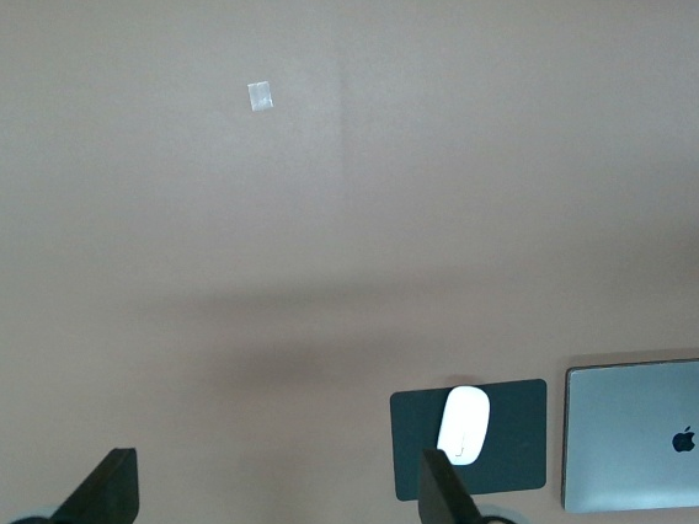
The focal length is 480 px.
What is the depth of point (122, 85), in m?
0.545
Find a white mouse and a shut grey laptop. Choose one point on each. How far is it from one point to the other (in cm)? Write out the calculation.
White mouse: at (464, 424), depth ~ 61.6 cm
Shut grey laptop: at (630, 434), depth ~ 63.0 cm
Difference in the image plane ~ 22.8 cm
Depth difference = 63.0 - 61.6 = 1.4 cm
Distance = sqrt(difference in the image plane**2 + depth difference**2) = sqrt(22.8**2 + 1.4**2) = 22.8 cm
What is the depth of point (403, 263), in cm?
58.9
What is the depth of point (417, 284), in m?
0.594
